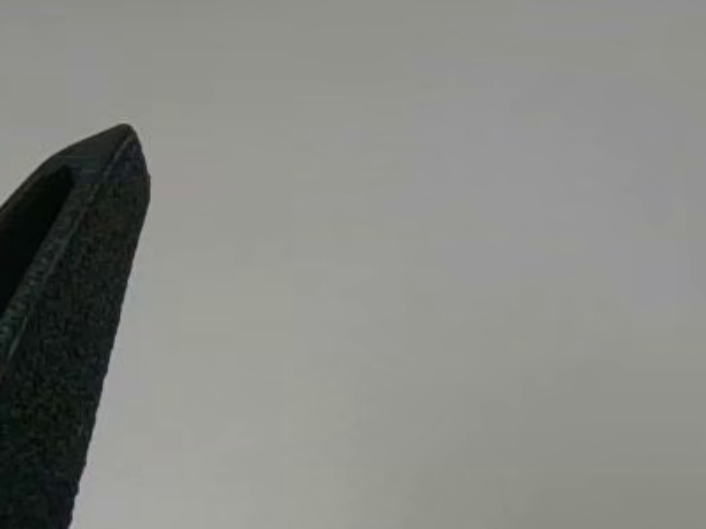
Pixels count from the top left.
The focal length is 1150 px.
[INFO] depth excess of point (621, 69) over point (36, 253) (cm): 25.0
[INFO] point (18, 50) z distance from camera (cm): 40.2
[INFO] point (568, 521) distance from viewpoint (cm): 24.2
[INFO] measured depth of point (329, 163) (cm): 33.8
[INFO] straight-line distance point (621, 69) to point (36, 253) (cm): 28.2
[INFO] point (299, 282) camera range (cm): 30.4
